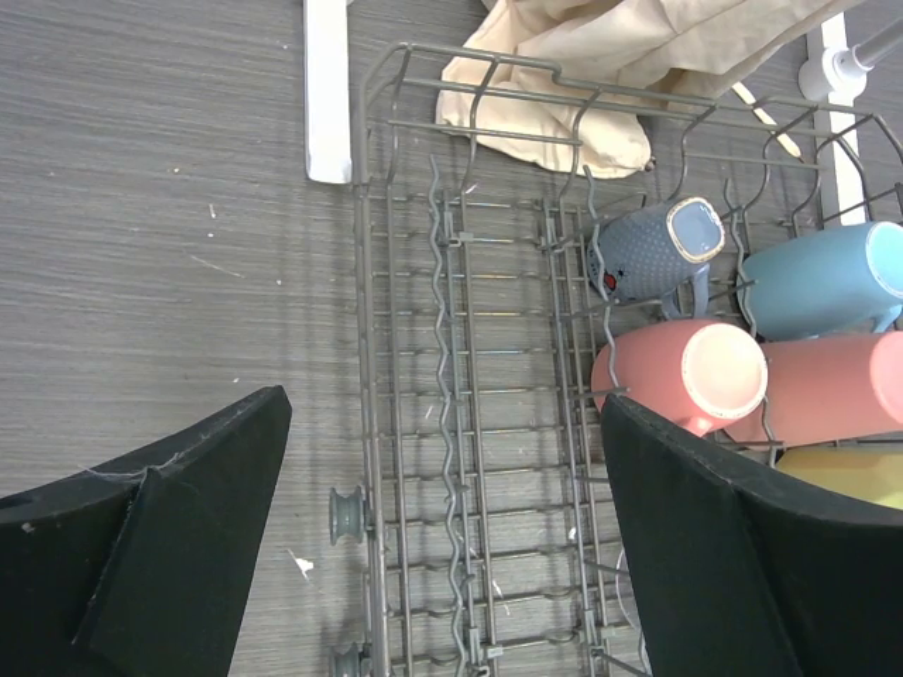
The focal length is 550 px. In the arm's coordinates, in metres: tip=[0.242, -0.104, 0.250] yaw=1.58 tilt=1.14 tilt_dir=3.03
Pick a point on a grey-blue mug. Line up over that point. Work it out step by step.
Grey-blue mug: at (656, 247)
Spot straight below the gripper: (364, 442)
Error right in the picture ≈ 0.185 m
Error up in the picture ≈ 0.130 m
Picture right, in the arm's axes = (cos(yaw), sin(yaw)) = (cos(1.58), sin(1.58)) = (-0.009, 1.000)
Picture up, in the arm's axes = (-sin(yaw), cos(yaw)) = (-1.000, -0.009)
Move = error right · picture right + error up · picture up = 0.185 · (-0.009, 1.000) + 0.130 · (-1.000, -0.009) = (-0.132, 0.184) m
Goal = tip + move = (0.242, -0.104) + (-0.132, 0.184) = (0.110, 0.080) m
Length of the move = √((-0.132)² + 0.184²) = 0.226 m
Already lined up (within 0.02 m)? 0.226 ≥ 0.02, so no
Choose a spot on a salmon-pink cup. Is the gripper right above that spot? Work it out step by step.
Salmon-pink cup: at (697, 373)
Spot straight below the gripper: (364, 442)
Error right in the picture ≈ 0.185 m
Error up in the picture ≈ 0.040 m
Picture right, in the arm's axes = (cos(yaw), sin(yaw)) = (cos(1.58), sin(1.58)) = (-0.009, 1.000)
Picture up, in the arm's axes = (-sin(yaw), cos(yaw)) = (-1.000, -0.009)
Move = error right · picture right + error up · picture up = 0.185 · (-0.009, 1.000) + 0.040 · (-1.000, -0.009) = (-0.042, 0.185) m
Goal = tip + move = (0.242, -0.104) + (-0.042, 0.185) = (0.200, 0.081) m
Length of the move = √((-0.042)² + 0.185²) = 0.190 m
Lined up (within 0.02 m)? 0.190 ≥ 0.02, so no
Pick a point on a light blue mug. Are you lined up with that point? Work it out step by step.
Light blue mug: at (826, 281)
Spot straight below the gripper: (364, 442)
Error right in the picture ≈ 0.327 m
Error up in the picture ≈ 0.121 m
Picture right, in the arm's axes = (cos(yaw), sin(yaw)) = (cos(1.58), sin(1.58)) = (-0.009, 1.000)
Picture up, in the arm's axes = (-sin(yaw), cos(yaw)) = (-1.000, -0.009)
Move = error right · picture right + error up · picture up = 0.327 · (-0.009, 1.000) + 0.121 · (-1.000, -0.009) = (-0.124, 0.326) m
Goal = tip + move = (0.242, -0.104) + (-0.124, 0.326) = (0.118, 0.222) m
Length of the move = √((-0.124)² + 0.326²) = 0.349 m
Lined up (within 0.02 m)? 0.349 ≥ 0.02, so no
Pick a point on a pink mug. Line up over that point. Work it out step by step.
Pink mug: at (835, 387)
Spot straight below the gripper: (364, 442)
Error right in the picture ≈ 0.291 m
Error up in the picture ≈ 0.037 m
Picture right, in the arm's axes = (cos(yaw), sin(yaw)) = (cos(1.58), sin(1.58)) = (-0.009, 1.000)
Picture up, in the arm's axes = (-sin(yaw), cos(yaw)) = (-1.000, -0.009)
Move = error right · picture right + error up · picture up = 0.291 · (-0.009, 1.000) + 0.037 · (-1.000, -0.009) = (-0.040, 0.291) m
Goal = tip + move = (0.242, -0.104) + (-0.040, 0.291) = (0.202, 0.187) m
Length of the move = √((-0.040)² + 0.291²) = 0.294 m
Already lined up (within 0.02 m)? 0.294 ≥ 0.02, so no
